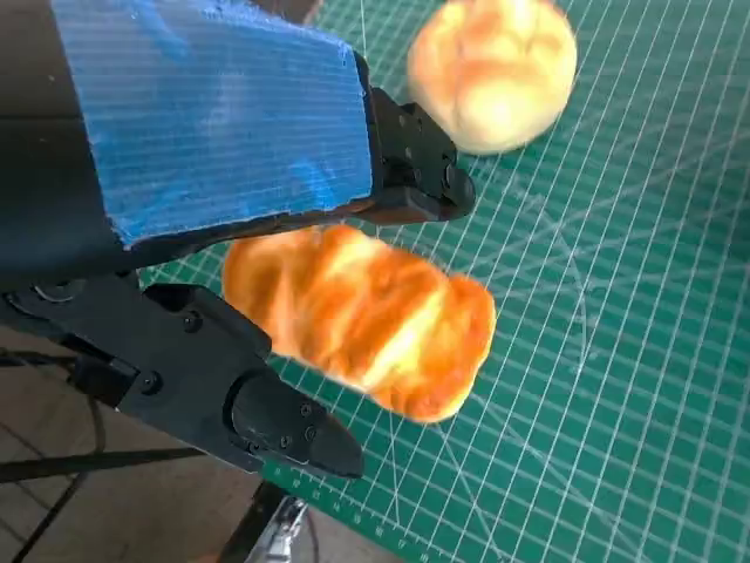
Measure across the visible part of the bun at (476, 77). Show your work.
True size ≈ 7.6 cm
Edges: (408, 77), (574, 77)
Size in the image = 574 - 408 = 166 px
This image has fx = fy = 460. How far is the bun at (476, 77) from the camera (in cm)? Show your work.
Distance = focal length × true size / size in the image = 460 × 7.6 / 166 = 21.1 cm
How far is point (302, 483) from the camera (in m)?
0.190
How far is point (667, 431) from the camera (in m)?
0.175
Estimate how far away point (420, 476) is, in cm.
18.4
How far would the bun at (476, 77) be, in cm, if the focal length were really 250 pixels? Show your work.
Distance = focal length × true size / size in the image = 250 × 7.6 / 166 = 11.4 cm
